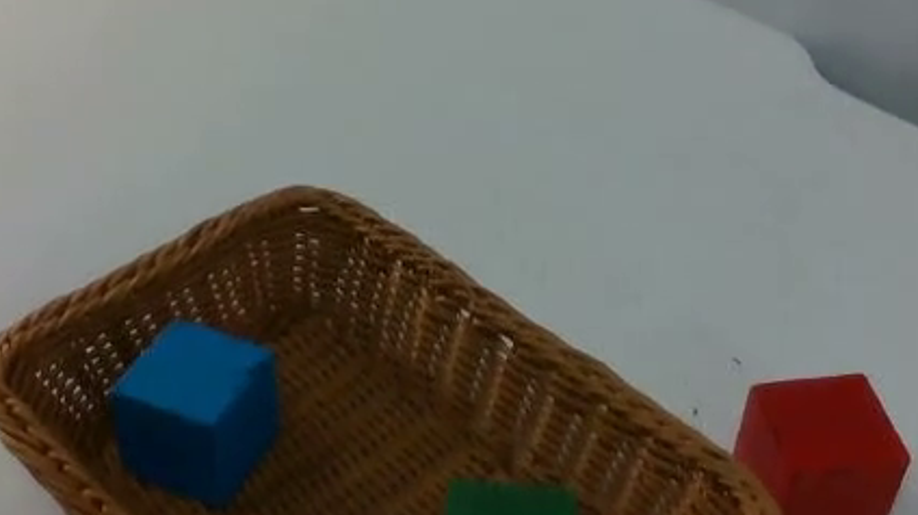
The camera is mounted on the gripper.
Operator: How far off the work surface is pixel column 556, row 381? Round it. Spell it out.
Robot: Six centimetres
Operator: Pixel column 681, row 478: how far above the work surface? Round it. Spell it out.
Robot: Five centimetres
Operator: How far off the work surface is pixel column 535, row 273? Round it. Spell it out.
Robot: Zero centimetres
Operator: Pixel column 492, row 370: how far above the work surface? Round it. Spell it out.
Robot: Four centimetres
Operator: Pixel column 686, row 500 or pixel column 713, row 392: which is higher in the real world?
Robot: Pixel column 686, row 500
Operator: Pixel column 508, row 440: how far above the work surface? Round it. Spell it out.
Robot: Two centimetres
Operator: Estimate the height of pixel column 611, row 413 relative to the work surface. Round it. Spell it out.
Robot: Six centimetres
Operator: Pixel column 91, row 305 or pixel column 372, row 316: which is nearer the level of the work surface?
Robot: Pixel column 372, row 316
